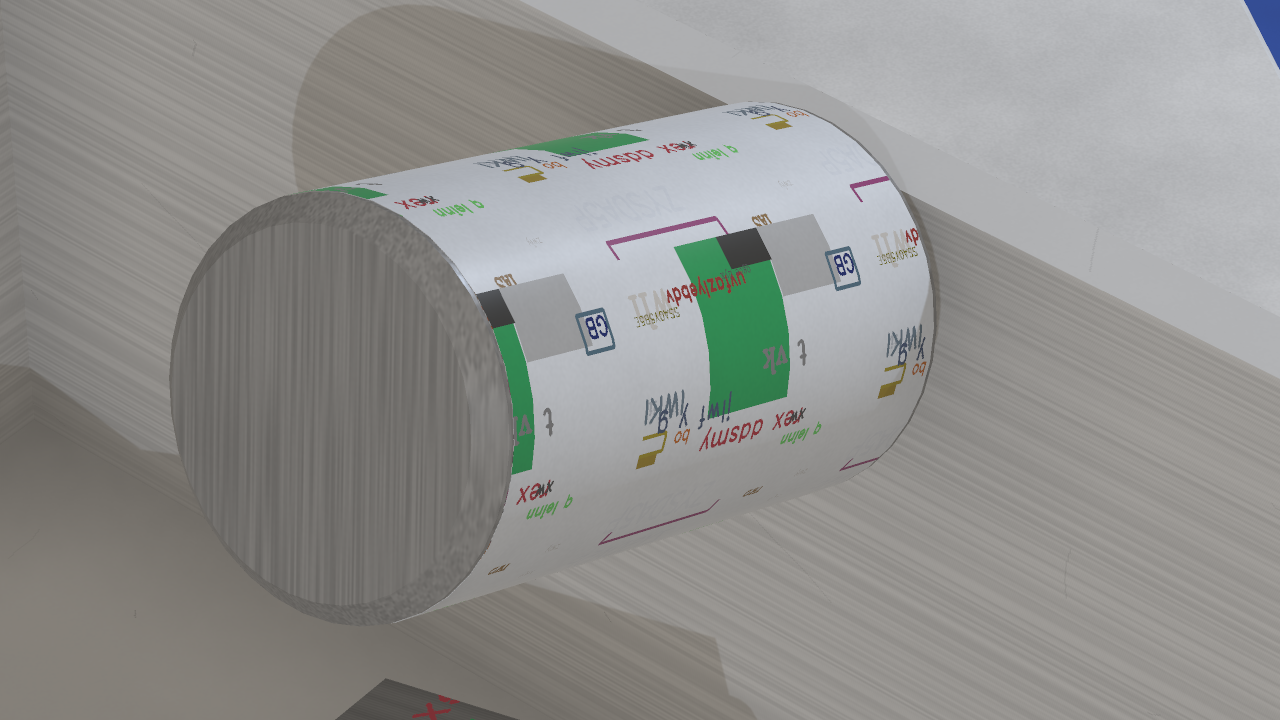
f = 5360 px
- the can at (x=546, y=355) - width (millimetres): 65
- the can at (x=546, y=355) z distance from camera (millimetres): 791
